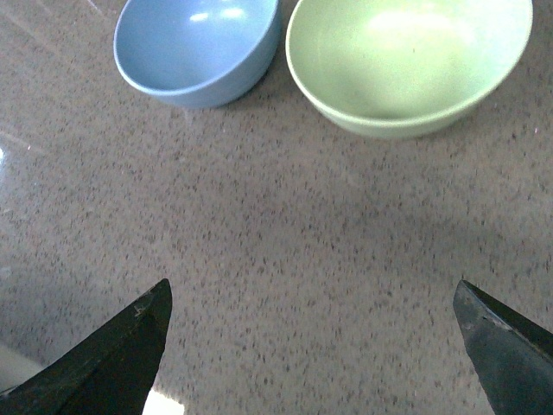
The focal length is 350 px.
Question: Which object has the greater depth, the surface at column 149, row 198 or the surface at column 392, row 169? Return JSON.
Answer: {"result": "surface at column 149, row 198"}

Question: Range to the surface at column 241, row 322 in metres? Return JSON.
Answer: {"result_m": 0.234}

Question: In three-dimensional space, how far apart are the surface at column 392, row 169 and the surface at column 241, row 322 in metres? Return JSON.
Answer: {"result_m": 0.146}

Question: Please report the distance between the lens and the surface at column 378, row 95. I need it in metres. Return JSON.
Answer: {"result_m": 0.251}

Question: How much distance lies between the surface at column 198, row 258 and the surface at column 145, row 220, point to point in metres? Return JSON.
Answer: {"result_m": 0.061}

